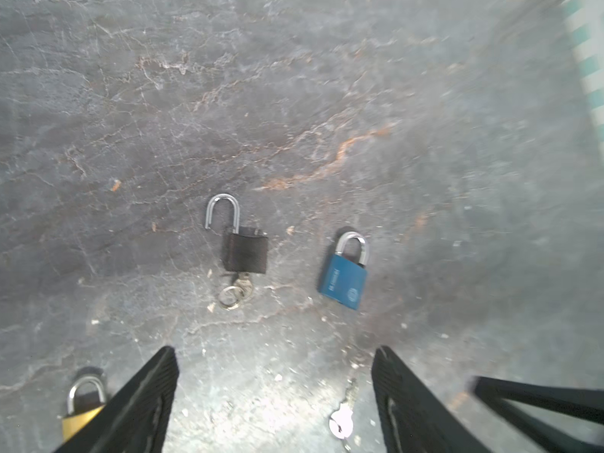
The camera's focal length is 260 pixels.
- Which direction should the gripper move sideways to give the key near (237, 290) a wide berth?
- Right.
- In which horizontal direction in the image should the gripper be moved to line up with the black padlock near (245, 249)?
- Left.
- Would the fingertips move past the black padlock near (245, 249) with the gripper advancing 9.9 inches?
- Yes.
